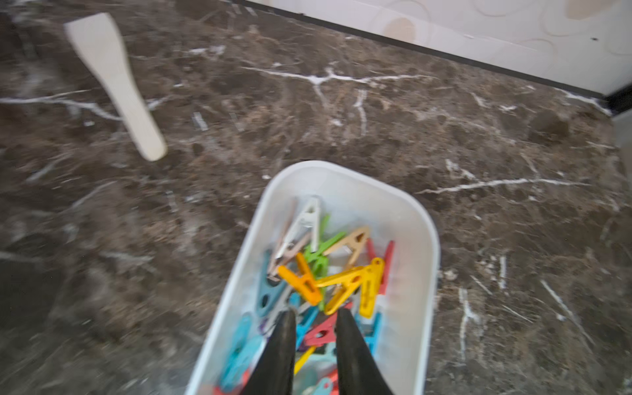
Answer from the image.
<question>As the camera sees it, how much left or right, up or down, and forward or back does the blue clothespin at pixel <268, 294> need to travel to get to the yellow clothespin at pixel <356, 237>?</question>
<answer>Right by 9.3 centimeters, then up by 4.6 centimeters, then forward by 3.1 centimeters</answer>
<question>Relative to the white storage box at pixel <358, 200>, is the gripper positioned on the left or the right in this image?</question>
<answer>Left</answer>
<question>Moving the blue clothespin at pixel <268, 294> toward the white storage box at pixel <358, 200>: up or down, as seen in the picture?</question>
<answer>Up</answer>
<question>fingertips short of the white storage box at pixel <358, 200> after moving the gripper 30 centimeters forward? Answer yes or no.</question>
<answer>No</answer>
